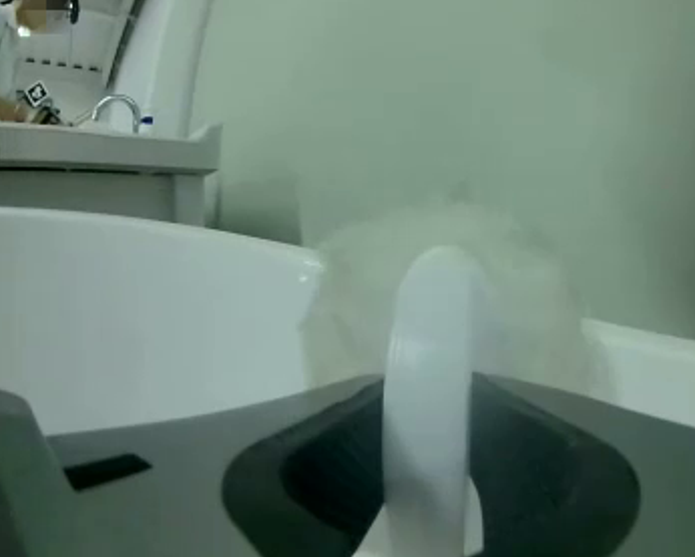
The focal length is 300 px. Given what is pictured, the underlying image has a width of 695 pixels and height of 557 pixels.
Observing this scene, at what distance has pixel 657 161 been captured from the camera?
214mm

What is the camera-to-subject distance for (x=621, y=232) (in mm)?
265

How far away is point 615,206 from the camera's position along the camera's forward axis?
0.864 ft

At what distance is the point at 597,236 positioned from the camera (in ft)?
0.942

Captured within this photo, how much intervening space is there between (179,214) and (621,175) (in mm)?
677

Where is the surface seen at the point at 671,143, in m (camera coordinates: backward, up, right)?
(-0.196, 0.149, 0.371)

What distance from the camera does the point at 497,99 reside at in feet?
1.111

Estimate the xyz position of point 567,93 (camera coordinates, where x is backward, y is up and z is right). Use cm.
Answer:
(-27.1, 23.7, 27.2)

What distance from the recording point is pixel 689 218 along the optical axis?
0.201 m

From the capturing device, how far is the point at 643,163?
0.745ft

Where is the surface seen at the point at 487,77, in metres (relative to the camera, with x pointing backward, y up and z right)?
(-0.340, 0.289, 0.186)

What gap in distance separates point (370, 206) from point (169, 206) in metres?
0.356

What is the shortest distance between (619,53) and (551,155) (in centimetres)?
17.2

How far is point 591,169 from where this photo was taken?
0.275 metres

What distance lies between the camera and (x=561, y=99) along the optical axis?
0.914ft

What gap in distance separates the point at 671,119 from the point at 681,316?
0.832 ft
